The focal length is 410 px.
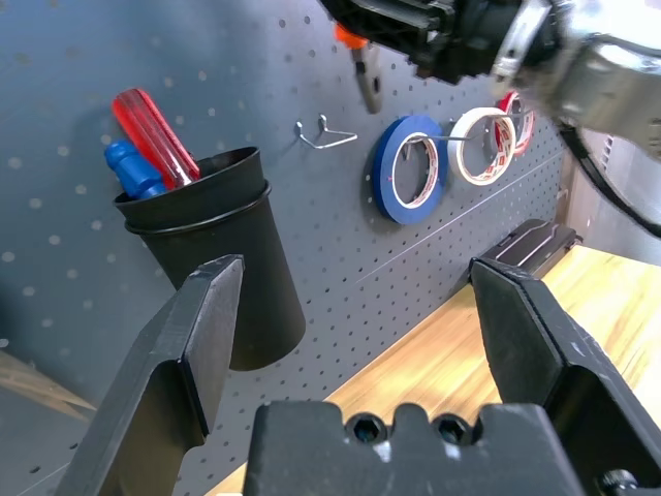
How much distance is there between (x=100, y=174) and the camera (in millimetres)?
252

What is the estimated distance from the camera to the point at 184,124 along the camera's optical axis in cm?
27.7

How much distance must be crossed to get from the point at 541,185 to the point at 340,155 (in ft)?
1.63

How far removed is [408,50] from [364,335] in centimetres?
32.7

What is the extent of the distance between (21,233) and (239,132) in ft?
0.51

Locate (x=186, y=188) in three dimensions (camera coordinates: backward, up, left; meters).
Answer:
(-0.186, 0.026, 0.065)

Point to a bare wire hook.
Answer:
[339, 142]

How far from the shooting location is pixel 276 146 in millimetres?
330

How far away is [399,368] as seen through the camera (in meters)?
0.49

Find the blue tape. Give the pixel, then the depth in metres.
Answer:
(408,172), 0.451 metres

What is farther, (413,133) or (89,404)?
(413,133)

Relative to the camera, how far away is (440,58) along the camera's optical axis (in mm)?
240

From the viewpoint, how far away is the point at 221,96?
11.40 inches

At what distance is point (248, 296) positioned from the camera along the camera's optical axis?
0.722 ft

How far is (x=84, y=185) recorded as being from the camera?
0.25m

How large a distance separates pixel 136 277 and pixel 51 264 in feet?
0.17

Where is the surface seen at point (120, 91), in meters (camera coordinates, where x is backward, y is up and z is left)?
(-0.247, 0.095, 0.128)

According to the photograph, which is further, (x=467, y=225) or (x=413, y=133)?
(x=467, y=225)

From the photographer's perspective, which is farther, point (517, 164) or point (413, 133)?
point (517, 164)
